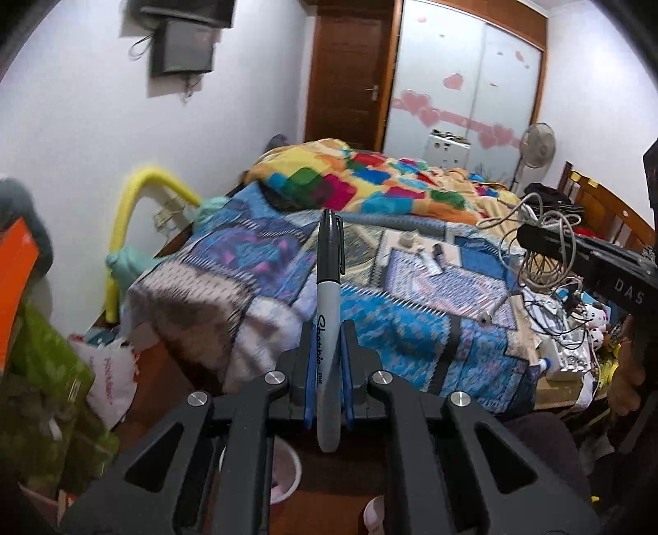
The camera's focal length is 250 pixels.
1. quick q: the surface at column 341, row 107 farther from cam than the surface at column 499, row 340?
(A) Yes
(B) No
(A) Yes
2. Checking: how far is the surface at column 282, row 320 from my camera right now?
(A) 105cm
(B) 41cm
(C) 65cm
(B) 41cm
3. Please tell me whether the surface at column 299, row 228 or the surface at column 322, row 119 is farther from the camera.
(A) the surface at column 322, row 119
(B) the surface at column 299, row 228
(A) the surface at column 322, row 119
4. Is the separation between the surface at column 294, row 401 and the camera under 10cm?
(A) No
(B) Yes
(B) Yes
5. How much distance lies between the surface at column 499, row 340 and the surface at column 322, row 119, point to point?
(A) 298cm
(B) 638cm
(A) 298cm
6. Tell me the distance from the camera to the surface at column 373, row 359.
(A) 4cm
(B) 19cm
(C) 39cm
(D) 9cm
(D) 9cm
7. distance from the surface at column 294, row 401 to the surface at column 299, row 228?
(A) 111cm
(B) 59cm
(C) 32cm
(B) 59cm
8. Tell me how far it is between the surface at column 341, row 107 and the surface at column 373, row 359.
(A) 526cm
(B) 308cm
(B) 308cm
